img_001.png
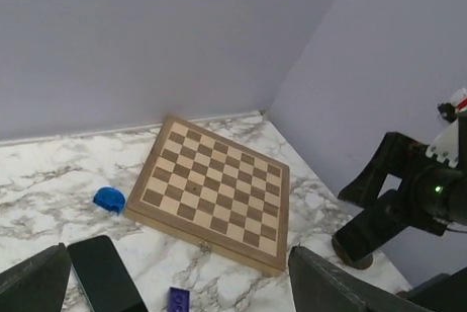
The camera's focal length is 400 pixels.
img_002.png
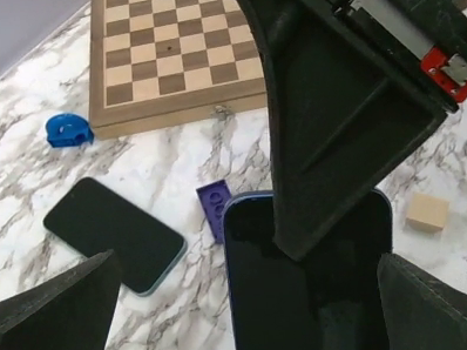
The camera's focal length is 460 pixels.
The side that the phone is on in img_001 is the left.
